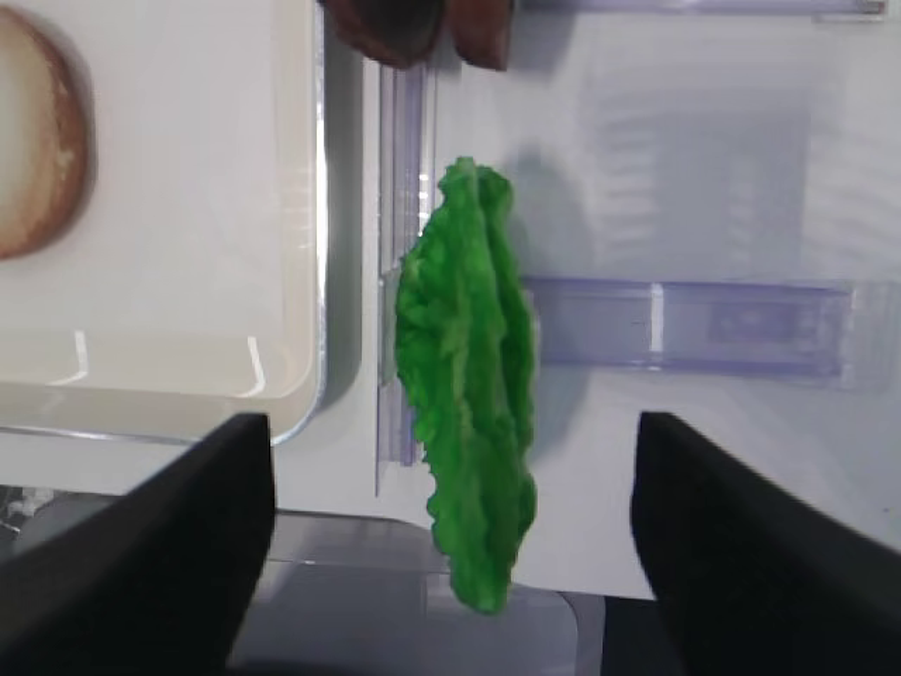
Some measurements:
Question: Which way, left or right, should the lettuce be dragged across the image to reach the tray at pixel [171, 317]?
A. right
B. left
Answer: B. left

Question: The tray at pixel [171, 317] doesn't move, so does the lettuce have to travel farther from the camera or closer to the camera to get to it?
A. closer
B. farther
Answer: B. farther

